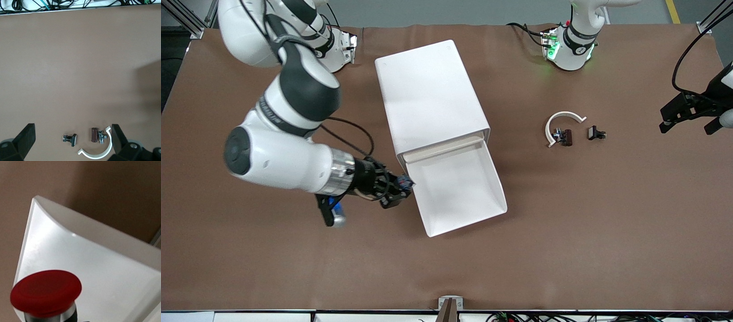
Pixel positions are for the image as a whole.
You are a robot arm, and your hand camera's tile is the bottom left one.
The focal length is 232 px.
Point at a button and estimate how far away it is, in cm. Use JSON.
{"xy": [45, 292], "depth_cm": 12.1}
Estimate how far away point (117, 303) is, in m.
0.43
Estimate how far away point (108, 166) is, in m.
0.44
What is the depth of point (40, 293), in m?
0.12
